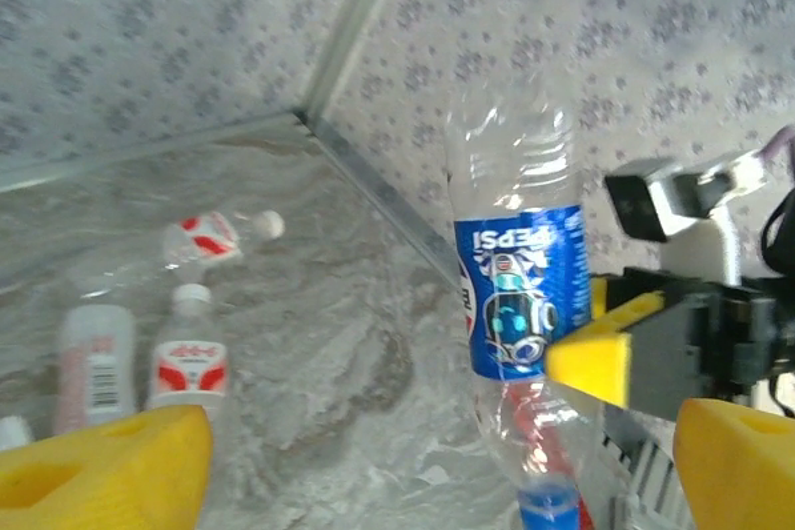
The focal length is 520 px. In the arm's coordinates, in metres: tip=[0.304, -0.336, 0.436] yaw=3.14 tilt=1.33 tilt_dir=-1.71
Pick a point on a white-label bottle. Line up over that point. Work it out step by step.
White-label bottle: pixel (95, 374)
Going straight down, the gripper lands: below the image
Error right in the image ≈ -0.112 m
Error up in the image ≈ 0.182 m
Image right, in the arm's axes = (cos(yaw), sin(yaw)) = (cos(3.14), sin(3.14)) = (-1.000, 0.002)
Image up, in the arm's axes = (-sin(yaw), cos(yaw)) = (-0.002, -1.000)
Move = error right × image right + error up × image up = -0.112 × (-1.000, 0.002) + 0.182 × (-0.002, -1.000) = (0.112, -0.182) m
Goal = tip + move = (0.304, -0.336) + (0.112, -0.182) = (0.416, -0.518) m
Distance to move = √(0.112² + (-0.182)²) = 0.214 m
Lined up before moving (within 0.02 m)? 0.214 ≥ 0.02, so no
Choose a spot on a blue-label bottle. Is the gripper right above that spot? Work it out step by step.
Blue-label bottle: pixel (520, 301)
Going straight down, the gripper lands: below the image
Error right in the image ≈ 0.078 m
Error up in the image ≈ 0.115 m
Image right, in the arm's axes = (cos(yaw), sin(yaw)) = (cos(3.14), sin(3.14)) = (-1.000, 0.002)
Image up, in the arm's axes = (-sin(yaw), cos(yaw)) = (-0.002, -1.000)
Move = error right × image right + error up × image up = 0.078 × (-1.000, 0.002) + 0.115 × (-0.002, -1.000) = (-0.078, -0.115) m
Goal = tip + move = (0.304, -0.336) + (-0.078, -0.115) = (0.226, -0.451) m
Distance to move = √((-0.078)² + (-0.115)²) = 0.139 m
Lined up (within 0.02 m)? 0.139 ≥ 0.02, so no
